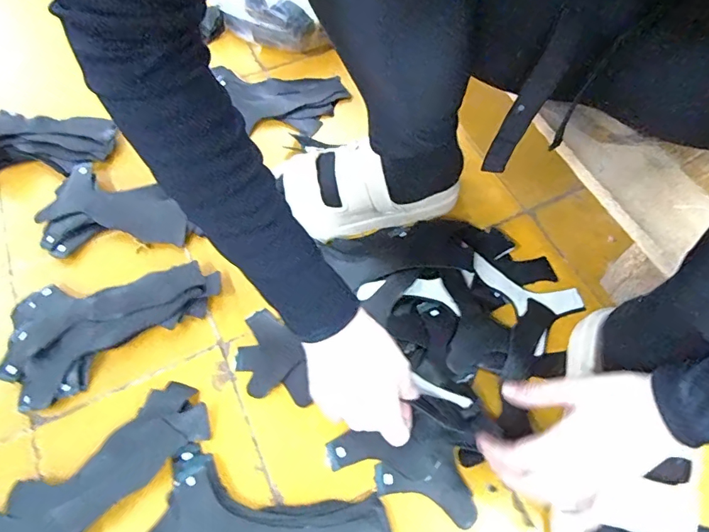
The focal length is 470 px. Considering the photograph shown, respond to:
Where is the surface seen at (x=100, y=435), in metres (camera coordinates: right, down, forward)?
(-0.252, 0.168, 0.465)

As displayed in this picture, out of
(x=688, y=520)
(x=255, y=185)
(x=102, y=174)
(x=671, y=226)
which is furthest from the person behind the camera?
(x=102, y=174)

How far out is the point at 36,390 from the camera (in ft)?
1.573

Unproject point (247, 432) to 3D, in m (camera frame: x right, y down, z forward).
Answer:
(-0.105, 0.165, 0.462)

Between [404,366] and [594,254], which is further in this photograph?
[594,254]

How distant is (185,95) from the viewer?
0.860ft

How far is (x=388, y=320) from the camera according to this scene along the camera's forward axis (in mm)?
498

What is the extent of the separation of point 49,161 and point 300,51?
389 millimetres

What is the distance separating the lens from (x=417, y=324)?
501 mm

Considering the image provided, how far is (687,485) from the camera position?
1.249 ft

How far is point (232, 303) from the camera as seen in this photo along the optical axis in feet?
1.749

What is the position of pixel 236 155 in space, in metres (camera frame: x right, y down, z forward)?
(-0.073, -0.068, 0.288)

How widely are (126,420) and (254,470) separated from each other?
14.2 centimetres

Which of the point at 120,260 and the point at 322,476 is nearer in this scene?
the point at 322,476

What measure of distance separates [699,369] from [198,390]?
0.432 m

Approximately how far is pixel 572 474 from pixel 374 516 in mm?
177

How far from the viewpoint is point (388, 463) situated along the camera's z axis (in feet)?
1.470

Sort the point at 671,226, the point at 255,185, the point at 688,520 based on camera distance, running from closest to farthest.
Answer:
the point at 255,185 → the point at 688,520 → the point at 671,226

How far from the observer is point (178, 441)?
44.4cm

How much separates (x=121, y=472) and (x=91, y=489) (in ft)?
0.092

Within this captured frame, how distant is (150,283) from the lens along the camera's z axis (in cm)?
53.6

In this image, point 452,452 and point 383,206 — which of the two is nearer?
point 452,452

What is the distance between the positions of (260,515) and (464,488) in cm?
19.0
